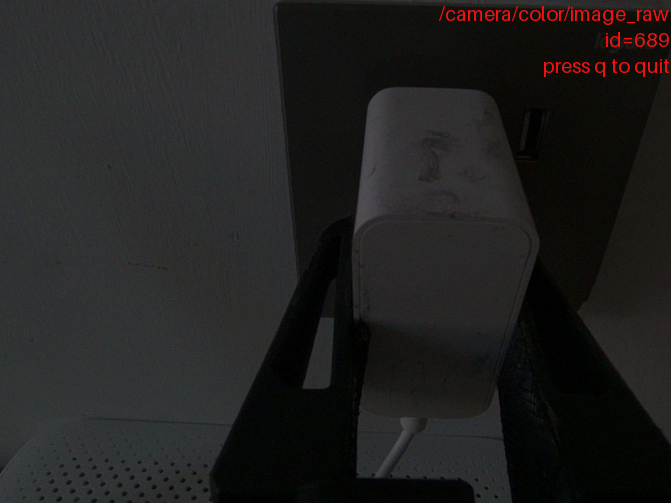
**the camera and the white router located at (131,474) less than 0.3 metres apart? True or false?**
true

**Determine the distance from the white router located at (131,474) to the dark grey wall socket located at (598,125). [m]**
0.201

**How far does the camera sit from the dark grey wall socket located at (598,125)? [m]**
0.125

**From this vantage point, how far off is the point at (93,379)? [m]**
0.214

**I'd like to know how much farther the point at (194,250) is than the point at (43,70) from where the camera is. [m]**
0.027

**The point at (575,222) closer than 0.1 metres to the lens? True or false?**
false

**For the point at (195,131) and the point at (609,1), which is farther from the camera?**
point at (195,131)

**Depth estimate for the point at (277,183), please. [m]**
0.155

